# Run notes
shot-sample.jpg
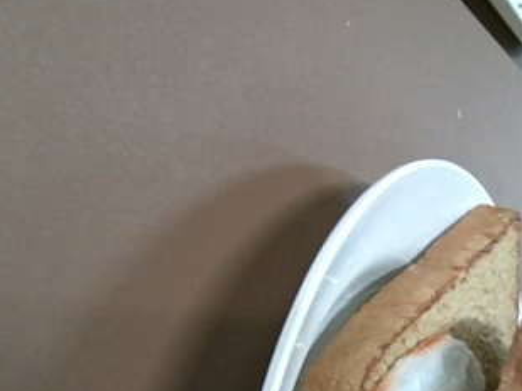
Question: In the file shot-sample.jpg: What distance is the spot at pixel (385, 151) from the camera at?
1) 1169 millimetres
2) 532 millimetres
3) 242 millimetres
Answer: 3

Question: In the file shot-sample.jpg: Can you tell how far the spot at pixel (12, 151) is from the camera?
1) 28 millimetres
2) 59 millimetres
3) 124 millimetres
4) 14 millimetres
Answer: 3

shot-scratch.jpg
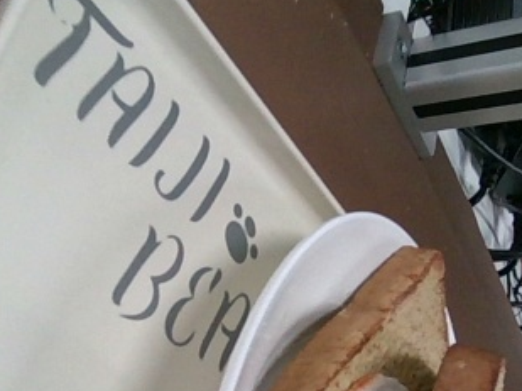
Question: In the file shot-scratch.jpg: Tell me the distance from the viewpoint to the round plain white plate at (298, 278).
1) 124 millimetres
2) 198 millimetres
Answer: 2

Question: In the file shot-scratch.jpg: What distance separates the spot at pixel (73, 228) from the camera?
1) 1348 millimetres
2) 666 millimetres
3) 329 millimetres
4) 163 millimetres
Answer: 4

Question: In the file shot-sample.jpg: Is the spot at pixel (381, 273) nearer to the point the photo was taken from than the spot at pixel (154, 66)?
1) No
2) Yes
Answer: 1

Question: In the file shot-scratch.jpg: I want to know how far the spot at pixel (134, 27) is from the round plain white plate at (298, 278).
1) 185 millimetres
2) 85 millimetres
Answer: 2

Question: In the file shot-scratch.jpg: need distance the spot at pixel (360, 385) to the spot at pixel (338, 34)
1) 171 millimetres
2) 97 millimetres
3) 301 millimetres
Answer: 1

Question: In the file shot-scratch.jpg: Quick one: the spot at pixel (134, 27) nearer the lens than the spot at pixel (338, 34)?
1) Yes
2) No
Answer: 1

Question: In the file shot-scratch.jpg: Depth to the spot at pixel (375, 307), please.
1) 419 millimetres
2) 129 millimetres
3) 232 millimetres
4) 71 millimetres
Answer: 3

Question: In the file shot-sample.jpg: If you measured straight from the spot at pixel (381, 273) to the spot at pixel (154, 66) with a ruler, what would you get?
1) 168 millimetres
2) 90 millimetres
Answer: 2

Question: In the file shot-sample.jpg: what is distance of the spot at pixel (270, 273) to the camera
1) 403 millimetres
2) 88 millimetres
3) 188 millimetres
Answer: 3

